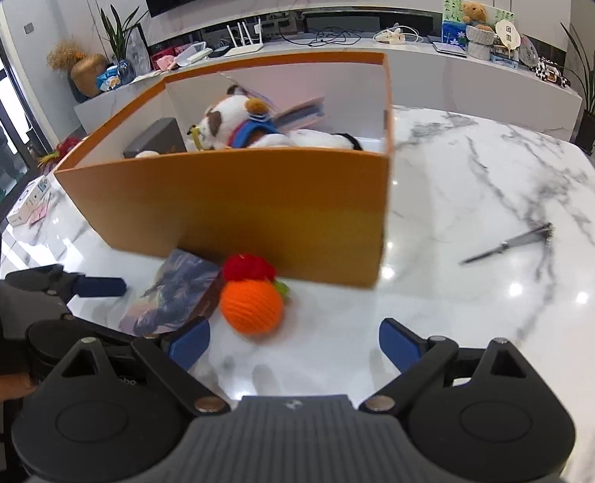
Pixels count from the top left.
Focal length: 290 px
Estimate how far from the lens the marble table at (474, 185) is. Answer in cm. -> 26.8 centimeters
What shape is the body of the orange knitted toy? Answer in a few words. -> Round, like a ball
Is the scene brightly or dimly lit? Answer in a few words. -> Brightly lit
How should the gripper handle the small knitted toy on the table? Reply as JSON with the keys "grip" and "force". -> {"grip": "close the fingers around the sides of its round body", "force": "gentle, since it looks soft"}
